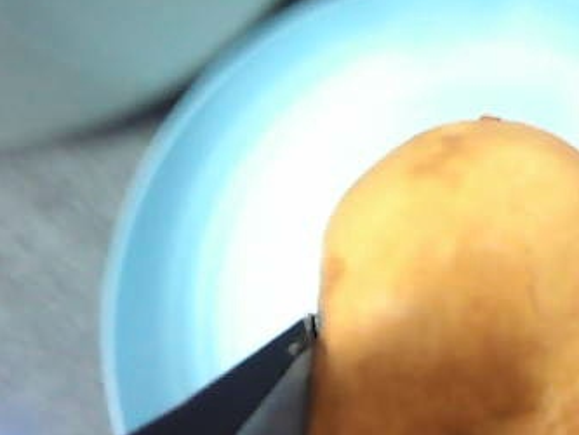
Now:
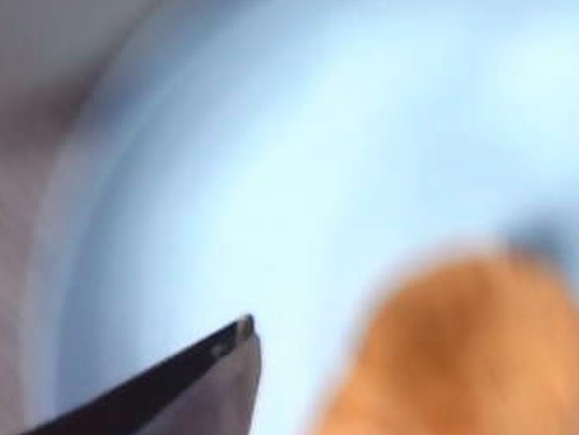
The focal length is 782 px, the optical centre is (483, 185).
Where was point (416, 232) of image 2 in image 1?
hidden
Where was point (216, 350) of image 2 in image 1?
on the gripper
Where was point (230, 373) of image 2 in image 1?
on the gripper
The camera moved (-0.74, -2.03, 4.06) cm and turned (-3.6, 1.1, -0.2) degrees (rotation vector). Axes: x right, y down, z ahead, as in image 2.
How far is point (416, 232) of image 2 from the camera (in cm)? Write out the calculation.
Match in image 1: hidden, so can't triangulate
Depth by eye ≈ 21.0 cm
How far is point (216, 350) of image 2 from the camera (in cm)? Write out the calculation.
Match in image 1: it moves with the camera, so can't triangulate
Depth by eye ≈ 11.2 cm
